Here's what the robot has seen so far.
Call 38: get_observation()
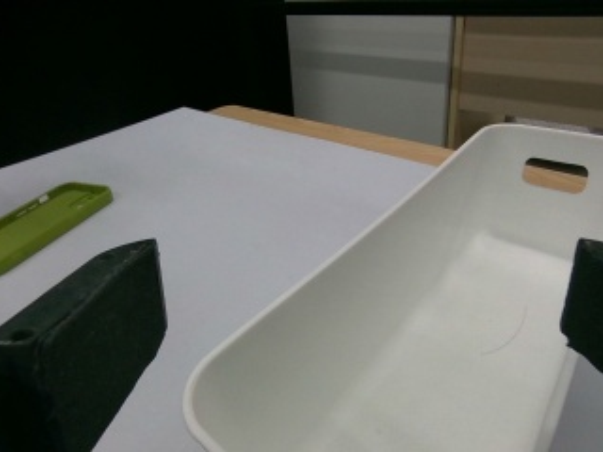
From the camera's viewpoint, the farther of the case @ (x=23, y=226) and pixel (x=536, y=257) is the case @ (x=23, y=226).
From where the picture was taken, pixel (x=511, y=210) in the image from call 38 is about 301 millimetres away.
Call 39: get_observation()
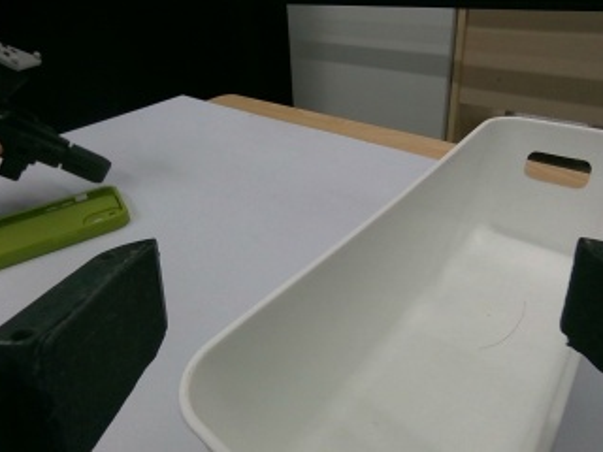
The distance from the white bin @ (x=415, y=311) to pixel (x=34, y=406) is 233 millimetres.
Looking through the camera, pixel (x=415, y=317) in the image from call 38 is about 262 millimetres away.
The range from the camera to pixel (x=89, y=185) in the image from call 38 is 475 millimetres.
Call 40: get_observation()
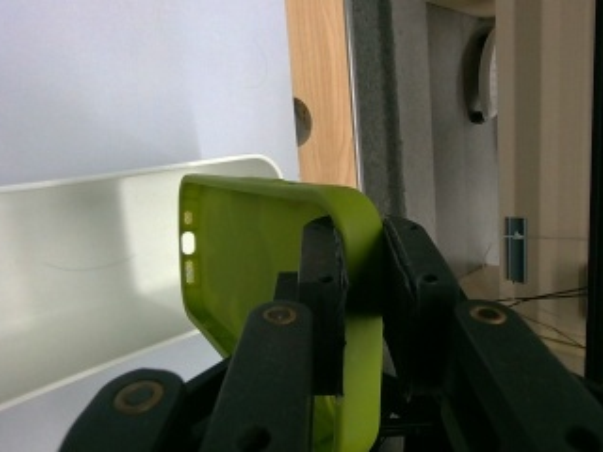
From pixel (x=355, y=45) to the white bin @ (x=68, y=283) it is 1238 millimetres.
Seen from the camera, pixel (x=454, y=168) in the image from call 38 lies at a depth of 250 millimetres.
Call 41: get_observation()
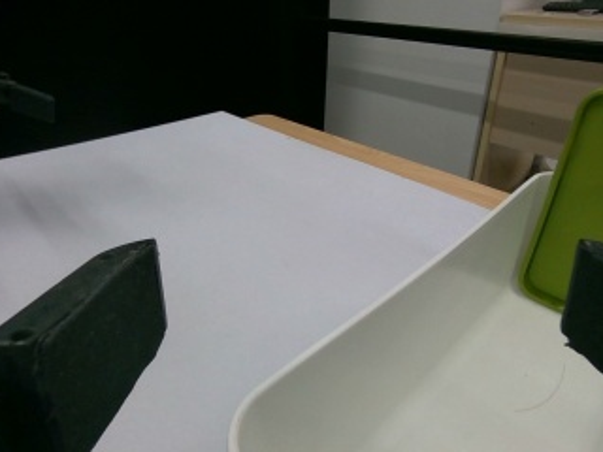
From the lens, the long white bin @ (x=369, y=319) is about 164 millimetres away.
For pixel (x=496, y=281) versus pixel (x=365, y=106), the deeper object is pixel (x=365, y=106).
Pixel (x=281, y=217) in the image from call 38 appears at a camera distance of 393 millimetres.
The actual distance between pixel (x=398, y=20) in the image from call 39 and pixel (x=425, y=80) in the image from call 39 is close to 235 millimetres.
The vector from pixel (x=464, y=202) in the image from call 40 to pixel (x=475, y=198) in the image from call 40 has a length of 103 millimetres.
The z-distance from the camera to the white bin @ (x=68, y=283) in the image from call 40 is 279 millimetres.
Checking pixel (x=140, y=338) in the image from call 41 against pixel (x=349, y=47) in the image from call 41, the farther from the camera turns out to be pixel (x=349, y=47) in the image from call 41.
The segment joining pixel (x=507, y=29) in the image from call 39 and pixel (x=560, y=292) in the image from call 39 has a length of 1307 millimetres.
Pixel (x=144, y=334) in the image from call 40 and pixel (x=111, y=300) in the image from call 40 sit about 35 millimetres from each other.
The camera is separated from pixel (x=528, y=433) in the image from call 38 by 193 millimetres.
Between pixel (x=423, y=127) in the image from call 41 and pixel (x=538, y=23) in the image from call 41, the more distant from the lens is pixel (x=423, y=127) in the image from call 41.
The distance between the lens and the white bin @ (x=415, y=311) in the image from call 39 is 261 millimetres.
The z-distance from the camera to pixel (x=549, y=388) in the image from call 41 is 232 millimetres.
